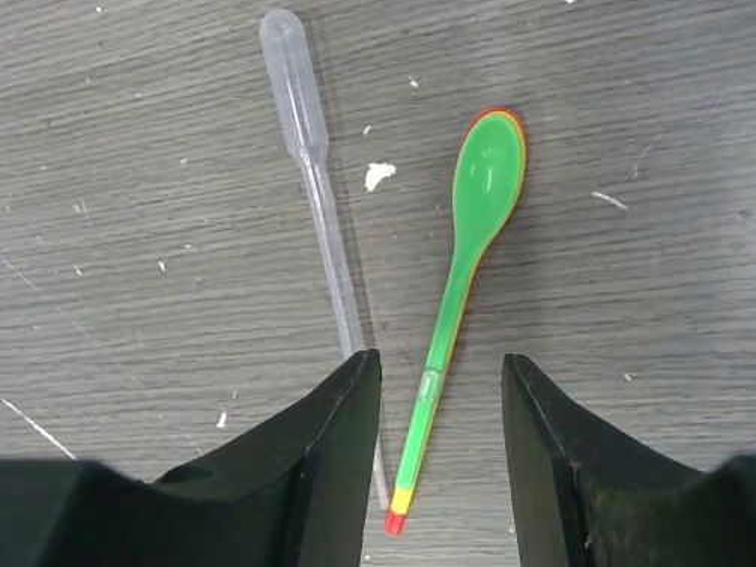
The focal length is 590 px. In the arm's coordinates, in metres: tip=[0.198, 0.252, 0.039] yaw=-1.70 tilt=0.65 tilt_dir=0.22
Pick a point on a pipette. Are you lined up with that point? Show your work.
Pipette: pixel (284, 42)
Where the gripper would land, going straight down: (464, 334)
Gap right in the image ≈ -0.051 m
Gap up in the image ≈ 0.081 m
Image right, in the arm's axes = (cos(yaw), sin(yaw)) = (cos(-1.70), sin(-1.70)) = (-0.129, -0.992)
Image up, in the arm's axes = (-sin(yaw), cos(yaw)) = (0.992, -0.129)
Move = gap right × image right + gap up × image up = -0.051 × (-0.129, -0.992) + 0.081 × (0.992, -0.129) = (0.087, 0.040) m
Target = tip + move = (0.198, 0.252) + (0.087, 0.040) = (0.285, 0.292) m
Distance to move = √(0.087² + 0.040²) = 0.096 m
Lined up (within 0.02 m)? 0.096 ≥ 0.02, so no
